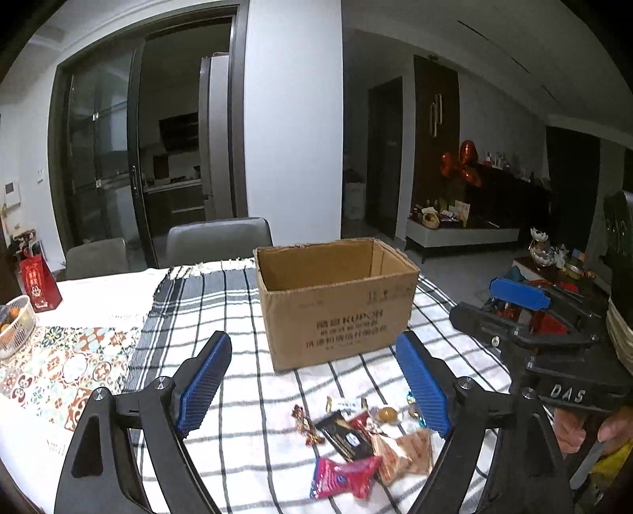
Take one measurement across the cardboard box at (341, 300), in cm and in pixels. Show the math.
Physical size ≈ 20.3 cm
Edge pixels: (332, 242), (350, 355)
Size in pixels = √((350 − 332)² + (355 − 242)²) = 114 px
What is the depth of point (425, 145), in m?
2.177
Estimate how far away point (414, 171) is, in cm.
231.3
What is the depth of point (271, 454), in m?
0.232
